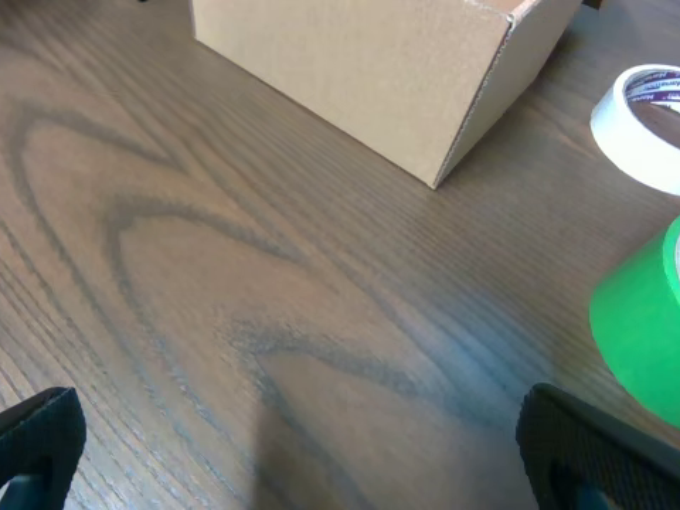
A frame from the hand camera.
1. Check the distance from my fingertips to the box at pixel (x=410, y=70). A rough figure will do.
~18 centimetres.
